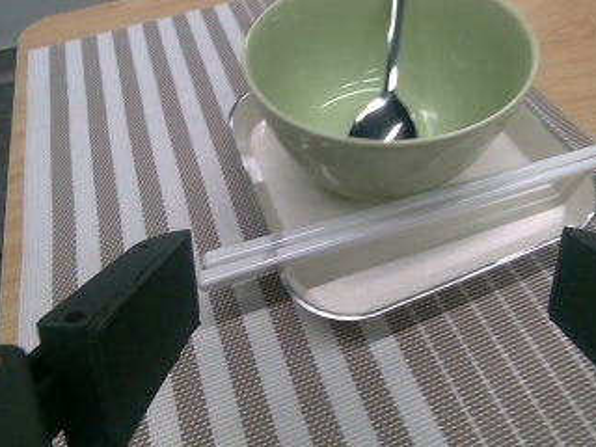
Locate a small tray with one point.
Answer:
(421,280)

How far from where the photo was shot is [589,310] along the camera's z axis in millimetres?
79

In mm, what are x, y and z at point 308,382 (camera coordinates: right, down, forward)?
(4, 63, 161)

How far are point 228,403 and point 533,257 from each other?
0.485ft

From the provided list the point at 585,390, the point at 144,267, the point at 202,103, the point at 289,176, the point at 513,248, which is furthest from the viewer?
the point at 202,103

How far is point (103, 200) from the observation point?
22.6cm

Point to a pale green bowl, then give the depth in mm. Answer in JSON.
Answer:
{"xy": [403, 172], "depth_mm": 151}

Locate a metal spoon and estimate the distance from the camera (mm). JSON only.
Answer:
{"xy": [384, 116], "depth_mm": 194}

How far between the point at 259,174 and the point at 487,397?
0.489ft

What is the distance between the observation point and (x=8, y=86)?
137.2 cm

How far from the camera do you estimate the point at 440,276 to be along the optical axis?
0.176m

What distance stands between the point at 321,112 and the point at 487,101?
0.277ft

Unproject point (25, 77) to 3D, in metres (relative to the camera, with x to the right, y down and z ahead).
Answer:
(-0.190, -0.102, 0.298)

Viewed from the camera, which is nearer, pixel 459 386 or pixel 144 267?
pixel 144 267

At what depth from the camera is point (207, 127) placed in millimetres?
249

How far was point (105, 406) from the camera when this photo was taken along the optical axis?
64mm

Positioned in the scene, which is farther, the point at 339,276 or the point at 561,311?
the point at 339,276

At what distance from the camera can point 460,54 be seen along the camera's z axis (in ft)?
0.654

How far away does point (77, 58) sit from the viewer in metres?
0.304

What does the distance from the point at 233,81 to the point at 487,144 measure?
0.176 meters
